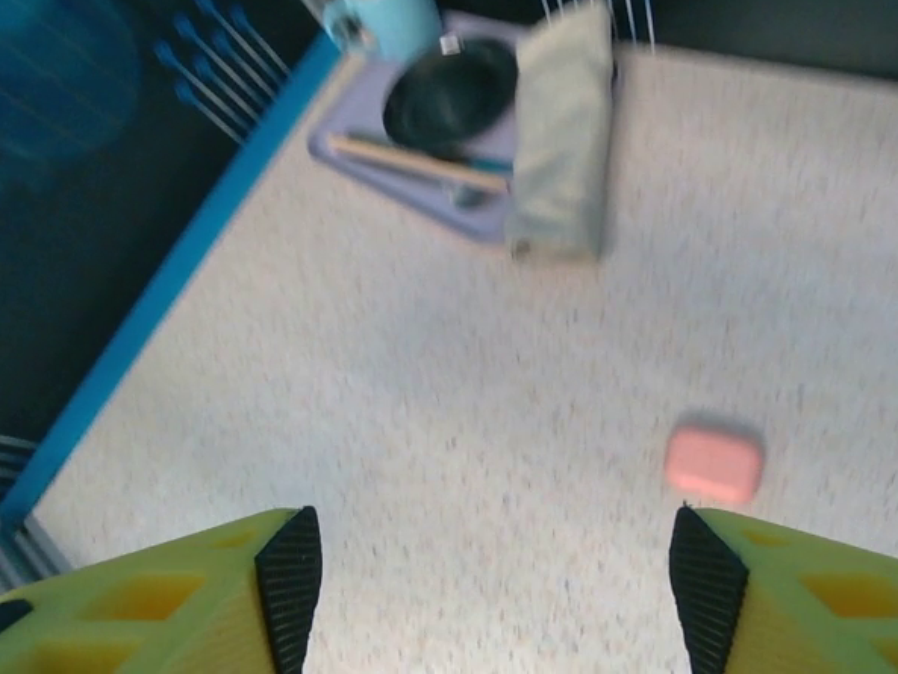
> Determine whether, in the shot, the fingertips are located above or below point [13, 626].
above
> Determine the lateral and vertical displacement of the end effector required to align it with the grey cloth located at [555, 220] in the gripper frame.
right by 5.3 cm; down by 7.0 cm
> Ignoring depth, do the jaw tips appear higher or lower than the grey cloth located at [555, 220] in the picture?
lower
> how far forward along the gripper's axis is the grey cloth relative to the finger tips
~39.5 cm
